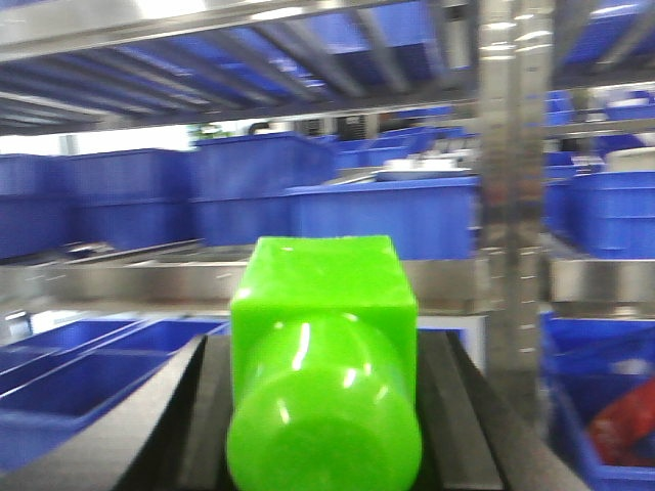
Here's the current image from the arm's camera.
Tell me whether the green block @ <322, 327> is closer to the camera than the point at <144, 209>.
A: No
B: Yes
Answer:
B
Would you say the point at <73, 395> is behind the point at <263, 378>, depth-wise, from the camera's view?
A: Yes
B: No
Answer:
A
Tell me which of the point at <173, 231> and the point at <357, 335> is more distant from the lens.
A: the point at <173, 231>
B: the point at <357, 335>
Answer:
A
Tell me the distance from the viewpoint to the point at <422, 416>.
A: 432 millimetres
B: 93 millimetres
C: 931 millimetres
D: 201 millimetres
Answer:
B
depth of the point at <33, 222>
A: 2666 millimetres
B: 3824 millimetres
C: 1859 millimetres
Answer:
C
